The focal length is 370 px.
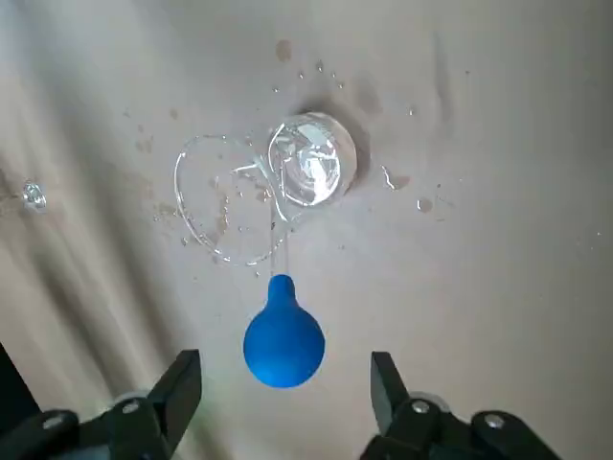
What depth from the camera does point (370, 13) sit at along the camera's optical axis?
0.264 metres

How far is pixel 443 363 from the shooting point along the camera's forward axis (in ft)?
1.140

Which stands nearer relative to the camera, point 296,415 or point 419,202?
point 419,202

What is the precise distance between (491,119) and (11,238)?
957mm

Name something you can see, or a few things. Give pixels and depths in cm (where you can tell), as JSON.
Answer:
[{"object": "pipette", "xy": [284, 340], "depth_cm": 14.3}, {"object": "clear beaker", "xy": [312, 162]}]

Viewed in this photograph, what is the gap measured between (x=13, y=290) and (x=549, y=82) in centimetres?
118.4

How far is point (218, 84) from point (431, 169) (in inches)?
8.53

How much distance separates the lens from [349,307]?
0.381m

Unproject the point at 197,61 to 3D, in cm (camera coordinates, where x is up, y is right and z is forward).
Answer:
(16.6, -10.7, 36.0)

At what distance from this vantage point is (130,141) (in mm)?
461

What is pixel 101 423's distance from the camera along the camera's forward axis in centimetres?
9.6

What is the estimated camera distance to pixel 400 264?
33.0 centimetres

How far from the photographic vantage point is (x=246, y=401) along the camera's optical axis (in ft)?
1.828

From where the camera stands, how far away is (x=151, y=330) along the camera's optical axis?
0.630 m

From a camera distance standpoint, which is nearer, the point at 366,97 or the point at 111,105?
the point at 366,97

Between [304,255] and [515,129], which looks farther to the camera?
[304,255]

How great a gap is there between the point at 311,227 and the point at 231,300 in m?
0.180

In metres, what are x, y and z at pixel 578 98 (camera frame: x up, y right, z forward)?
(0.081, 0.164, 0.223)
